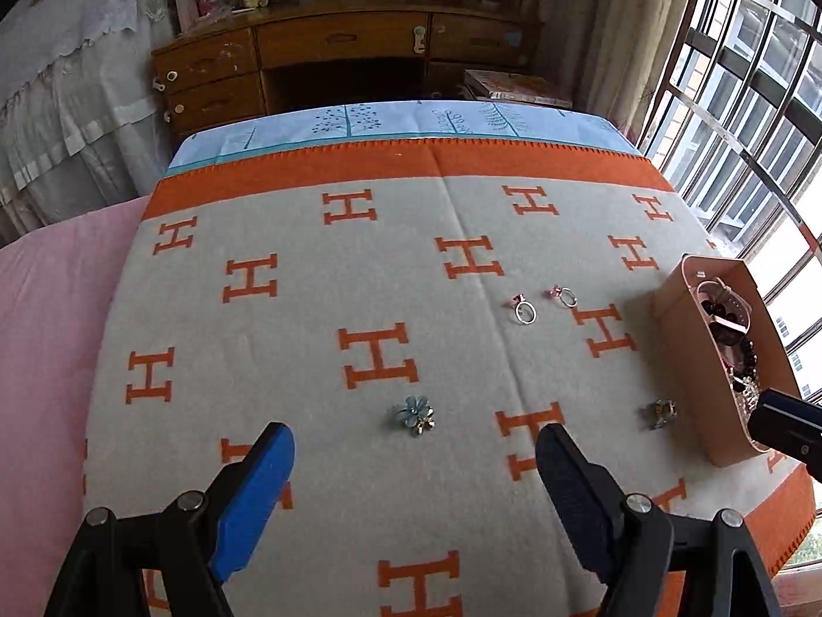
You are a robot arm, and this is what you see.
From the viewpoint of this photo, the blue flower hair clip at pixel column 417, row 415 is 0.208 metres away.
